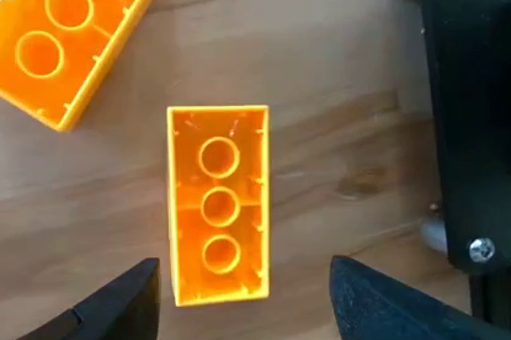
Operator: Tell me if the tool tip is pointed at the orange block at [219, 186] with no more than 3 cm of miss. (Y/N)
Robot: Y
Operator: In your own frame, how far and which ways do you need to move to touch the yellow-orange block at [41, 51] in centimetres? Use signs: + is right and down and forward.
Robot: [-5.9, -5.7, +2.7]
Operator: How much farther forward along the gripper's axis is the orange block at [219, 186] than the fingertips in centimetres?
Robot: 2.8
